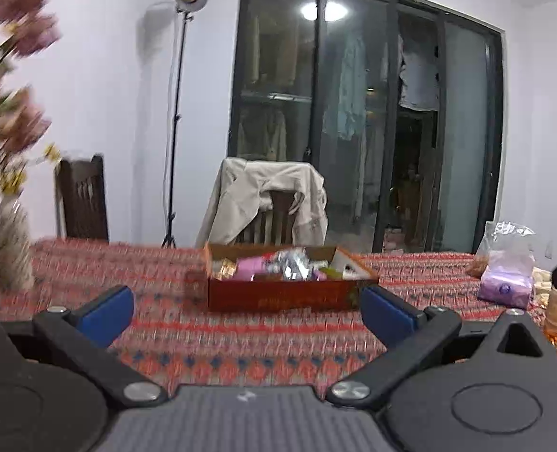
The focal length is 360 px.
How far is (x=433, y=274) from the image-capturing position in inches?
36.19

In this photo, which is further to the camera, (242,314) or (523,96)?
(523,96)

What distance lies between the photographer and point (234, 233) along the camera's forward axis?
1.601 metres

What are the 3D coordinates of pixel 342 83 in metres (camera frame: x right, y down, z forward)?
(0.514, -1.096, 2.586)

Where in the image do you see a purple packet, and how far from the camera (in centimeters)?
(507,290), 68.9 centimeters

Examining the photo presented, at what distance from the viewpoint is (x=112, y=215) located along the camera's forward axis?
165.7 centimetres

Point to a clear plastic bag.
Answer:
(507, 259)

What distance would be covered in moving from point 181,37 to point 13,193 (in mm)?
1832

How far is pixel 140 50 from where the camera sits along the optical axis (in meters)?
1.838

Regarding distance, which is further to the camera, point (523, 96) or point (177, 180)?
point (523, 96)

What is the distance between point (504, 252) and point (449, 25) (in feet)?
8.332

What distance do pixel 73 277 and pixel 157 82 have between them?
5.541ft

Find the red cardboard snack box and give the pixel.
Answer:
[284, 295]

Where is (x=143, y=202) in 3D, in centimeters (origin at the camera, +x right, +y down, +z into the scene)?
(-85.0, -14.1, 213.1)

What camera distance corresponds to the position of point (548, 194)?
2378 mm

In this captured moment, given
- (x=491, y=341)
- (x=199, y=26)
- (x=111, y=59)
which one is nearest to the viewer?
(x=491, y=341)

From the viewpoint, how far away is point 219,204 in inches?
63.23

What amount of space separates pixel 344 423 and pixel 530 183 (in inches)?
133.98

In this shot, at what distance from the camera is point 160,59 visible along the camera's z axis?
76.90 inches

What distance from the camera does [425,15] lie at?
235.6cm
